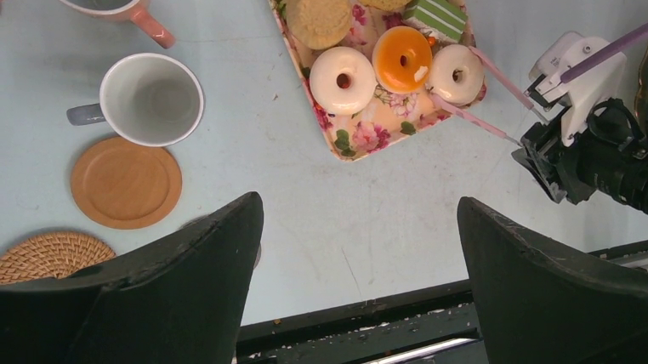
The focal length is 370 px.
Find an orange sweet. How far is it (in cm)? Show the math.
Pixel: (401, 51)
Edge pixels: (402, 26), (402, 93)
Apparent size = 93 − 26 = 67 px
True size ≈ 6.8 cm
Distance from the camera = focal length × true size / apparent size = 370 × 6.8 / 67 = 37.6 cm
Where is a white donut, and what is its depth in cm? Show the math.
Pixel: (341, 61)
Edge pixels: (318, 56), (367, 105)
Apparent size = √((367 − 318)² + (105 − 56)²) = 69 px
True size ≈ 6.8 cm
Distance from the camera = focal length × true size / apparent size = 370 × 6.8 / 69 = 36.5 cm
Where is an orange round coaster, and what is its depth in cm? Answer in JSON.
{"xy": [126, 180], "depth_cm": 33.9}
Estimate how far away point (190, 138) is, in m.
0.36
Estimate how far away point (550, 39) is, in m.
0.49
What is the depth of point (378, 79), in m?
0.39
